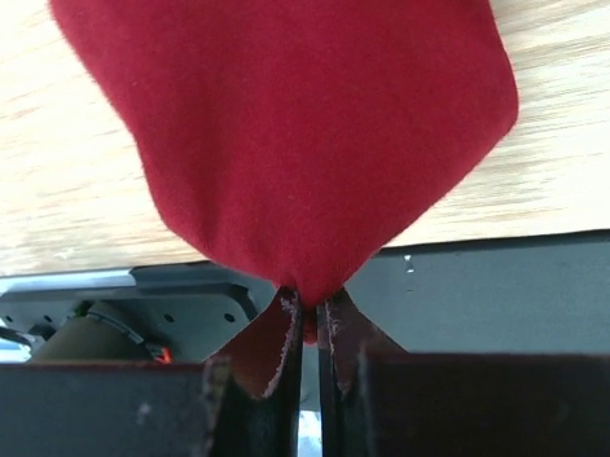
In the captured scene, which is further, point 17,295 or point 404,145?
point 17,295

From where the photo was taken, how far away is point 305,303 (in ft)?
0.44

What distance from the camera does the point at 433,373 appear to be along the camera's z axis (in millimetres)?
34

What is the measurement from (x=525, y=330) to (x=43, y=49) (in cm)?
22.9

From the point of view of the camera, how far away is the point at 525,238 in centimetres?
18.2

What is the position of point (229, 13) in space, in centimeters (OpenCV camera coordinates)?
(-2.3, -6.7, 15.7)

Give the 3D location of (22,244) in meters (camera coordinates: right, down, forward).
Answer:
(-0.166, 0.009, 0.303)

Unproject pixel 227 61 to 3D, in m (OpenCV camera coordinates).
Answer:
(-0.025, -0.053, 0.163)

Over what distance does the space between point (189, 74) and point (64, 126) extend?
0.328 ft

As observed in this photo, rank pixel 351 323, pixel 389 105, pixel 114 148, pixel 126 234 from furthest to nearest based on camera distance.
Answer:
pixel 126 234, pixel 114 148, pixel 389 105, pixel 351 323

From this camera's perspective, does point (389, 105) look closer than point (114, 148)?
Yes

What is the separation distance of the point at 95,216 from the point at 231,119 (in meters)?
0.13

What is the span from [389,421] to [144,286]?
26.3 cm

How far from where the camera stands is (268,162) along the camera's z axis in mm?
162

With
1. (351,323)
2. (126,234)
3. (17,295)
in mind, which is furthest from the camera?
(17,295)

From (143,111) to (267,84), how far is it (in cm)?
4.4

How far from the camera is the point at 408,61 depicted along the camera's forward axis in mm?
146

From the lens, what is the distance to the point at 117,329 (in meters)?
0.28

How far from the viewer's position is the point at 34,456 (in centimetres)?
3.1

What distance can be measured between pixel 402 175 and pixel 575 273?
0.262 feet

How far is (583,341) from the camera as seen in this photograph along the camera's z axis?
0.634 ft

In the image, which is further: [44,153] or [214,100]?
[44,153]

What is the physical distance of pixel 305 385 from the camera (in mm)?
271
